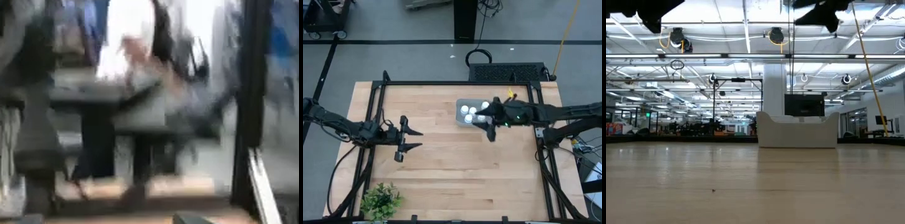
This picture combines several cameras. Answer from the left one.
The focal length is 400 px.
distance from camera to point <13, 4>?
0.345 m.
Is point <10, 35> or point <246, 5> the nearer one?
Point <10, 35>.
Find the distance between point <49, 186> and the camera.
0.698 m.
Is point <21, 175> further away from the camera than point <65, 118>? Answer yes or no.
No.
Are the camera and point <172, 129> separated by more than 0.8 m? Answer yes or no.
Yes.
